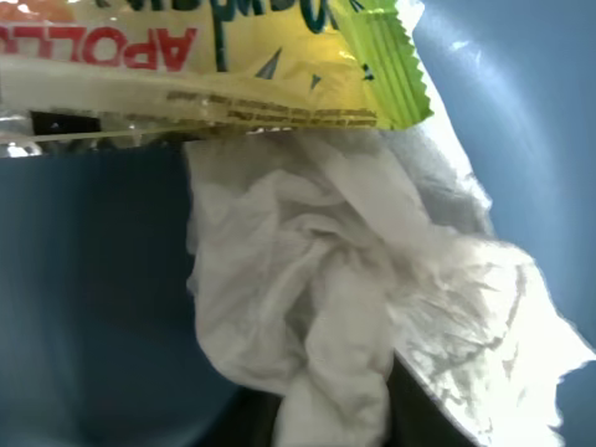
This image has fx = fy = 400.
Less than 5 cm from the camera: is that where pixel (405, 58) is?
no
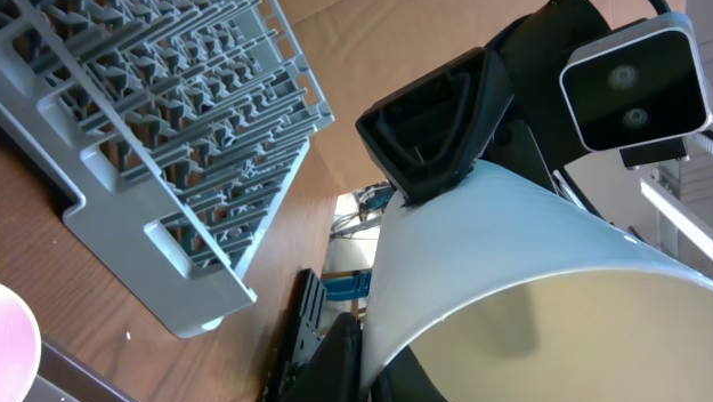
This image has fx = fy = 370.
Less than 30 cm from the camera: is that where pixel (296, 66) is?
no
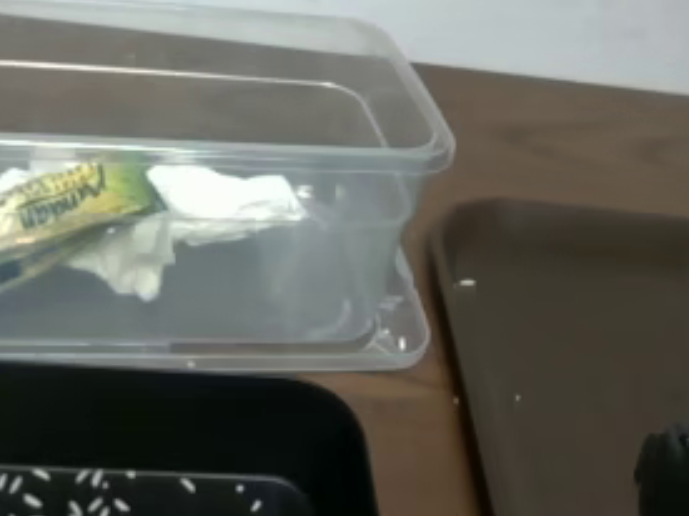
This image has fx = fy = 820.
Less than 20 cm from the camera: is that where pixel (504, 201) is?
no
